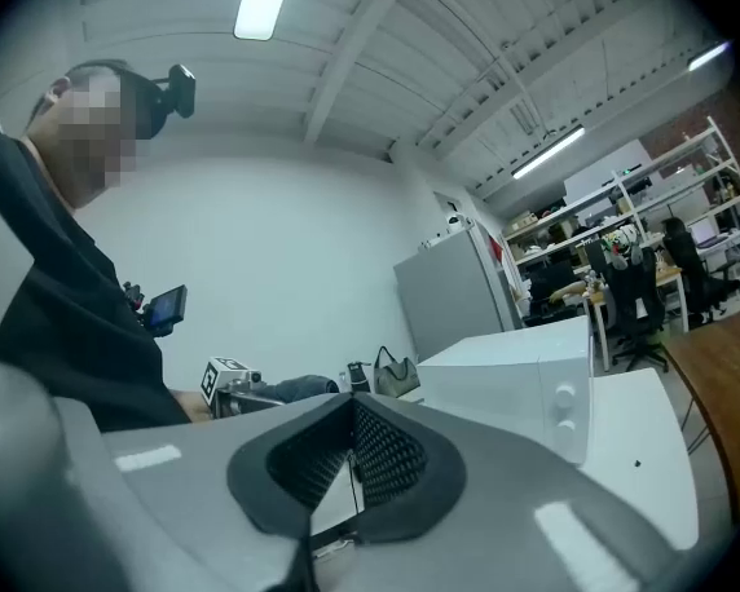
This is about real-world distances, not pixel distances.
1. Measure the straight-line distance from the spot at pixel (522, 235) to the spot at pixel (531, 278).
Estimated: 0.65 m.
2. 2 m: is the spot at pixel (294, 175) farther than that from the camera?
No
3. Need depth of the spot at pixel (356, 285) from the camera.
About 1.11 m from the camera.
4. Which would the camera see as farther away: the spot at pixel (435, 195) or the spot at pixel (522, 235)?
The spot at pixel (522, 235), I'd say.
5. Estimate depth: the spot at pixel (531, 278).
About 2.30 m from the camera.
6. which is nearer, the spot at pixel (399, 371) or the spot at pixel (503, 141)
Pretty sure it's the spot at pixel (399, 371).
